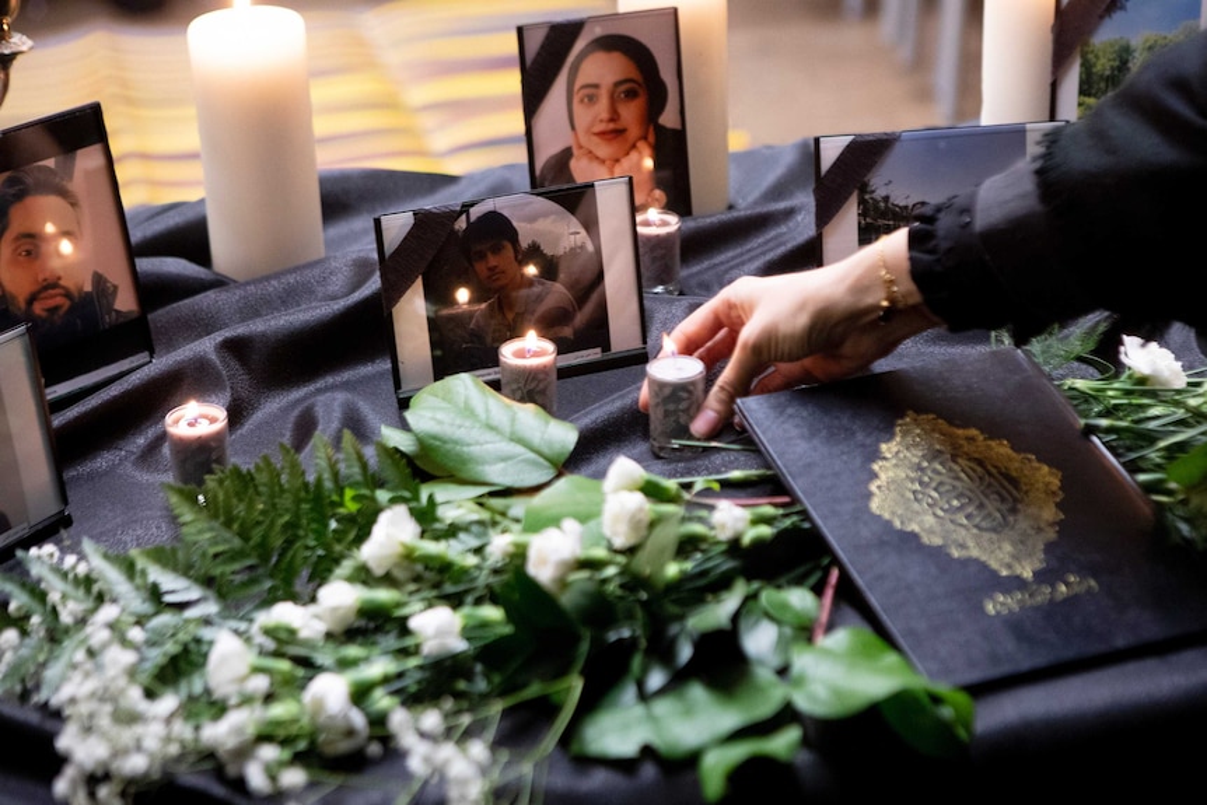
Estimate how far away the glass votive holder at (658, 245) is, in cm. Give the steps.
Opposite edges: (657, 208), (660, 294)
Physical size ≈ 8.3 cm
Size in the image = √((660 - 657)² + (294 - 208)²) = 86 px
Focal length ≈ 1310 px
Depth = focal length · physical size / size in the image = 1310 · 8.3 / 86 = 126.4 cm
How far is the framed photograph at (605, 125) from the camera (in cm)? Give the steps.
Opposite edges: (671, 9), (671, 211)
Physical size ≈ 20.2 cm
Size in the image = 211 - 9 = 202 px
Depth = focal length · physical size / size in the image = 1310 · 20.2 / 202 = 131.0 cm
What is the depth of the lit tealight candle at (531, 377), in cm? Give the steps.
Opposite edges: (529, 331), (529, 403)
Physical size ≈ 5.6 cm
Size in the image = 403 - 331 = 72 px
Depth = focal length · physical size / size in the image = 1310 · 5.6 / 72 = 101.9 cm
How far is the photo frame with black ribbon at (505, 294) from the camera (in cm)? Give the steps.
Opposite edges: (383, 310), (639, 270)
Physical size ≈ 21.0 cm
Size in the image = √((639 - 383)² + (310 - 270)²) = 259 px
Depth = focal length · physical size / size in the image = 1310 · 21.0 / 259 = 106.2 cm
